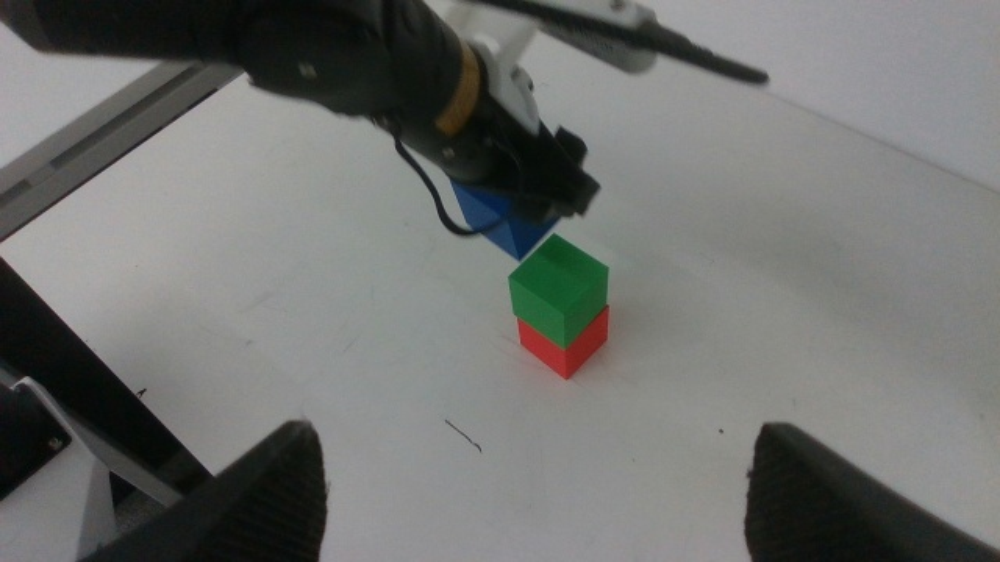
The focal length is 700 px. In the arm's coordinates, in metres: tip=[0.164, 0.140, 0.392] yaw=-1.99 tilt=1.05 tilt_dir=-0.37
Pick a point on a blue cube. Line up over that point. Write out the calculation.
Blue cube: pixel (503, 220)
Where the gripper would land: below the picture
Error right in the picture ≈ -0.018 m
Error up in the picture ≈ 0.239 m
Picture right, in the arm's axes = (cos(yaw), sin(yaw)) = (cos(-1.99), sin(-1.99)) = (-0.407, -0.913)
Picture up, in the arm's axes = (-sin(yaw), cos(yaw)) = (0.913, -0.407)
Move = error right × picture right + error up × picture up = -0.018 × (-0.407, -0.913) + 0.239 × (0.913, -0.407) = (0.226, -0.081) m
Goal = tip + move = (0.164, 0.140) + (0.226, -0.081) = (0.390, 0.059) m
Distance to move = √(0.226² + (-0.081)²) = 0.240 m
Already lined up (within 0.02 m)? 0.240 ≥ 0.02, so no
